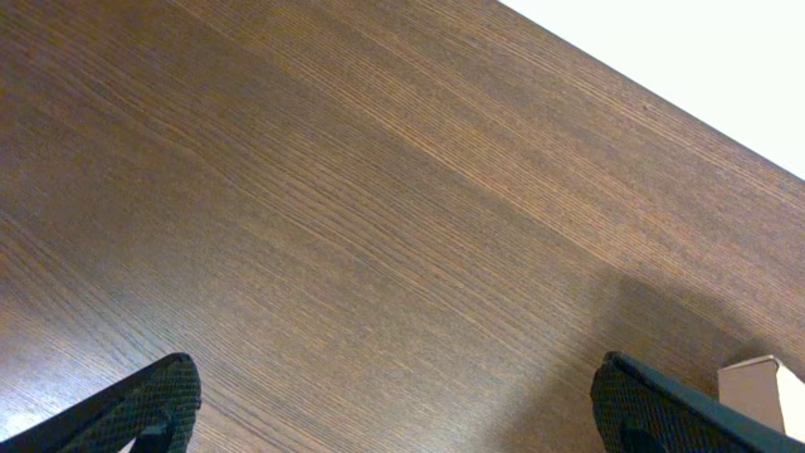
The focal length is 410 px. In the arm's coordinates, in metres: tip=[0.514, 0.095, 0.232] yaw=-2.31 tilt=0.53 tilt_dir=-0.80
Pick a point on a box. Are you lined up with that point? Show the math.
Box: pixel (761, 389)
Going straight down, the gripper lands at: (392, 289)
Offset right in the picture ≈ 0.285 m
Offset up in the picture ≈ -0.073 m
Picture right, in the arm's axes = (cos(yaw), sin(yaw)) = (cos(-2.31), sin(-2.31)) = (-0.674, -0.739)
Picture up, in the arm's axes = (-sin(yaw), cos(yaw)) = (0.739, -0.674)
Move = offset right · picture right + offset up · picture up = 0.285 · (-0.674, -0.739) + (-0.073) · (0.739, -0.674) = (-0.246, -0.161) m
New position = tip + move = (0.514, 0.095) + (-0.246, -0.161) = (0.268, -0.066) m
Distance to move = √((-0.246)² + (-0.161)²) = 0.294 m
Lined up (within 0.02 m)? 0.294 ≥ 0.02, so no
